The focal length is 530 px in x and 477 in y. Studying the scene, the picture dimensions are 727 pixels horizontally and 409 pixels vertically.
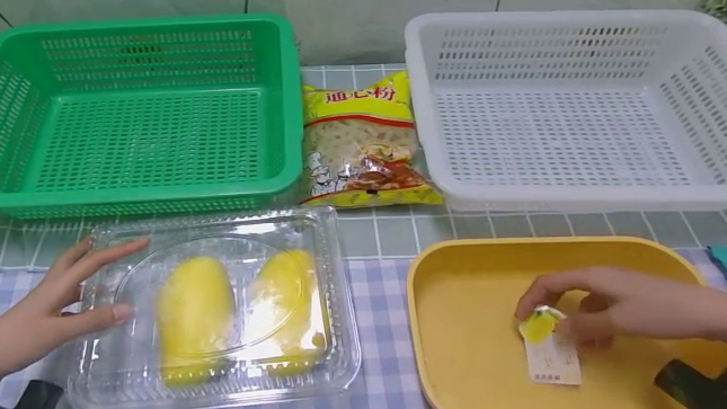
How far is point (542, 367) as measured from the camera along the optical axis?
49.9cm

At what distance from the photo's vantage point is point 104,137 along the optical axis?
593 mm

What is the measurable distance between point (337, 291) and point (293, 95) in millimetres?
212

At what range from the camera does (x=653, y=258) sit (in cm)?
50.1

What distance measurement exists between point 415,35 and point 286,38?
0.142 metres

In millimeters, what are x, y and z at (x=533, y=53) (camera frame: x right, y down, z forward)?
(204, -202, 644)

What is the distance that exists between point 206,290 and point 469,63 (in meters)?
0.420

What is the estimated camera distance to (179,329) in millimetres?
451

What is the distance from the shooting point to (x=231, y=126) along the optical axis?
61.6 centimetres

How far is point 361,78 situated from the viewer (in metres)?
0.673

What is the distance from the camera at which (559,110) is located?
2.167ft

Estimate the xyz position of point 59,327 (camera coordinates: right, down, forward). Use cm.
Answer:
(-21.6, 9.8, 37.1)

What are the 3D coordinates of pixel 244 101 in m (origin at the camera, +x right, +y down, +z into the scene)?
(-0.147, -0.141, 0.635)

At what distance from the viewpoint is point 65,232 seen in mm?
534

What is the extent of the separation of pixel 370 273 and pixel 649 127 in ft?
1.256

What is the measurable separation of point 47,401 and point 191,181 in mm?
263

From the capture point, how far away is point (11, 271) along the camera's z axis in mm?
505
